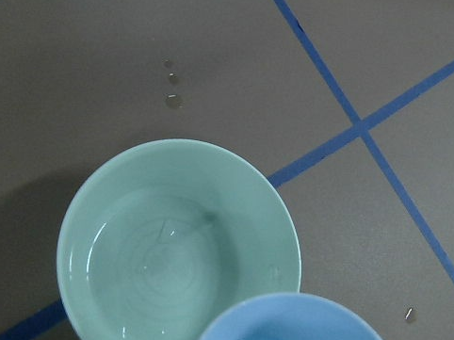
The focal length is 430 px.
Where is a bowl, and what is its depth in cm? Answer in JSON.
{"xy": [175, 234], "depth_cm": 24.8}
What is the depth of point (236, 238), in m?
0.256
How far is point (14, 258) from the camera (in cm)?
21.5
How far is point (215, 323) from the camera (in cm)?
13.9
